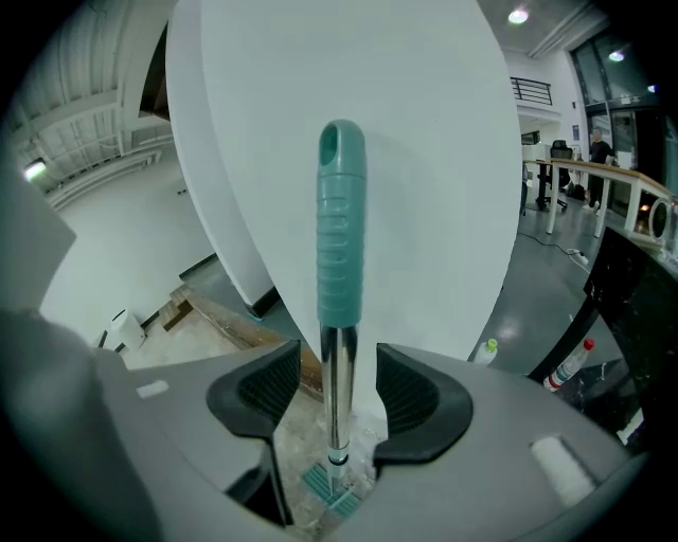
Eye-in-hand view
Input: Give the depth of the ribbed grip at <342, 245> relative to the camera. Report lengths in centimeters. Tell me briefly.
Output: 7.4 centimetres, roughly.
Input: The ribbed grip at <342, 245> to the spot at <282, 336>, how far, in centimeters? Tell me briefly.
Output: Roughly 87.3 centimetres.
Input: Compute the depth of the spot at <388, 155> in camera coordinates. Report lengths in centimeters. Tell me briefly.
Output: Close to 6.6 centimetres.
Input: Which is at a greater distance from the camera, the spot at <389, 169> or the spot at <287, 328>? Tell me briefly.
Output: The spot at <287, 328> lies farther out.
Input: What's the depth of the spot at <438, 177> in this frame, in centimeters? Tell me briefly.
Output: Approximately 6.2 centimetres.
